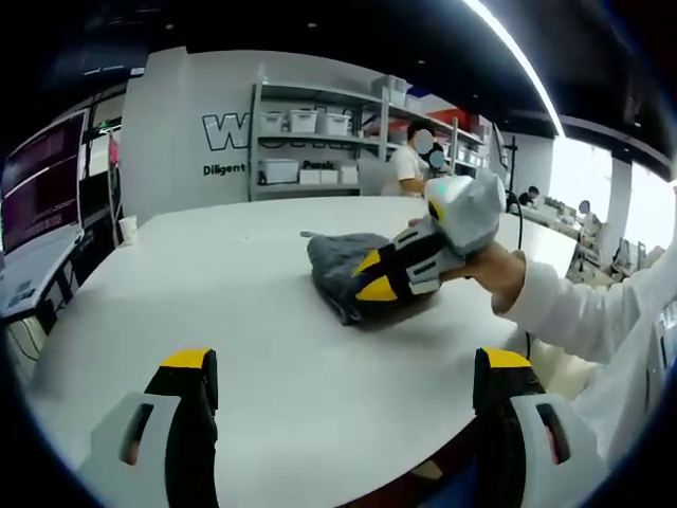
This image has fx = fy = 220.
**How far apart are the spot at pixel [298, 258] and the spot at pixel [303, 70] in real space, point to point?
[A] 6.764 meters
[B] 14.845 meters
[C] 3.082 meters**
C

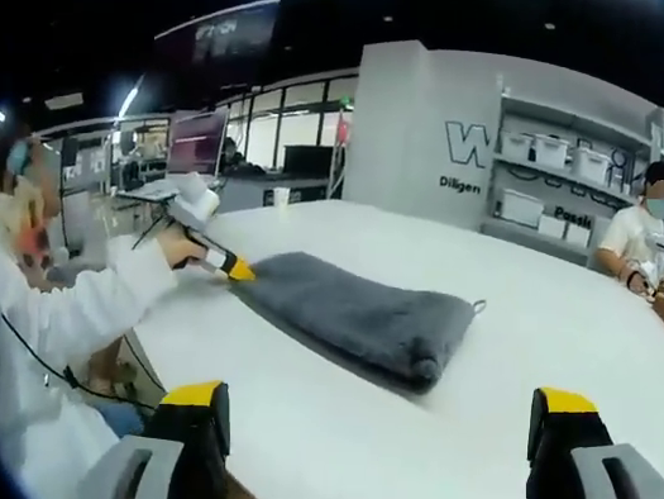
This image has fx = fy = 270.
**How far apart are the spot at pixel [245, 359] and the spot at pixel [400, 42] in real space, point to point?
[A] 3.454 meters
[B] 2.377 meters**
A

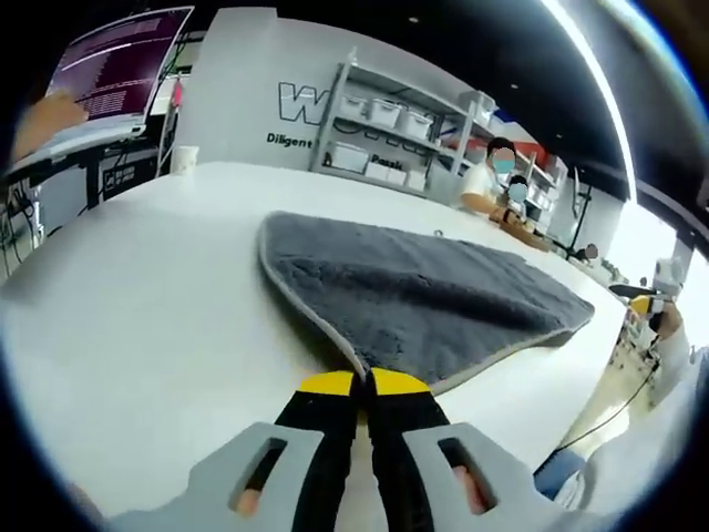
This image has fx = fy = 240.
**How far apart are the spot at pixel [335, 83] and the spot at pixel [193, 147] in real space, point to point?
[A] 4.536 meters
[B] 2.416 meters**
B

